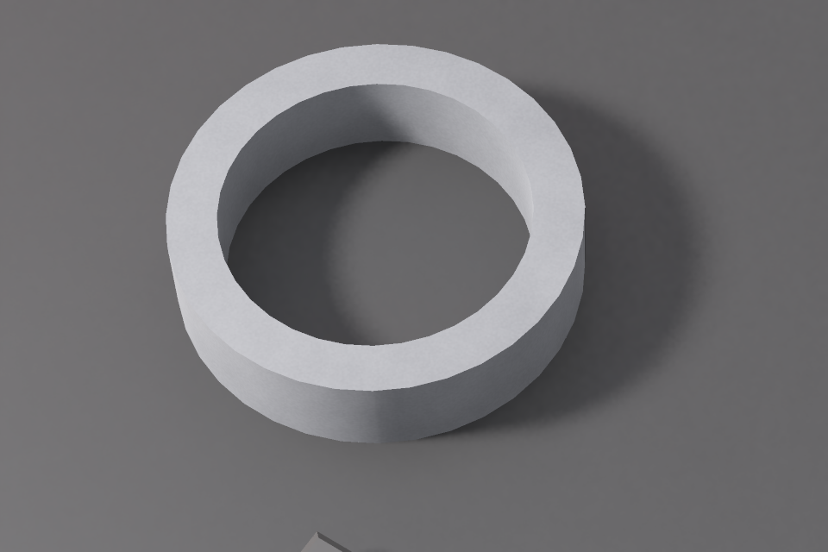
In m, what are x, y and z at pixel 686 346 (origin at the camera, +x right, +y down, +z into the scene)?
(0.066, 0.017, 0.753)

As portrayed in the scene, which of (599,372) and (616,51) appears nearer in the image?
(599,372)

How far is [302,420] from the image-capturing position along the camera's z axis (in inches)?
29.13

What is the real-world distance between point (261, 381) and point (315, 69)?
8.7 centimetres

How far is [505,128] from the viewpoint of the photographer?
76.2cm

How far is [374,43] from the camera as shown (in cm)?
80.8

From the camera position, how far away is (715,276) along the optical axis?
2.507ft

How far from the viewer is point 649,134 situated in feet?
2.586

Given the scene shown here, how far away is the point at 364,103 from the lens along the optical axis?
0.777 meters

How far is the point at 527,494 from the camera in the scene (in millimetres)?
733

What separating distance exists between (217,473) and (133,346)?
0.139ft

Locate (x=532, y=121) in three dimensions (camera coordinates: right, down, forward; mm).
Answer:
(29, -38, 762)

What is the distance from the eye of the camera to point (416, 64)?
0.773 metres

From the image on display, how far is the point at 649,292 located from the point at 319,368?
89mm

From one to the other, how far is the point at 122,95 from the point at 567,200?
0.127 metres

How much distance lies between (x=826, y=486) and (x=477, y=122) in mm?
125

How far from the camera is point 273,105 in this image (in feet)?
2.521

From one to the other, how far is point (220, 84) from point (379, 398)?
11.7 centimetres

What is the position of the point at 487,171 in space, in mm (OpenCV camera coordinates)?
(18, -26, 782)

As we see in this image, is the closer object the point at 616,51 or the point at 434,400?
the point at 434,400
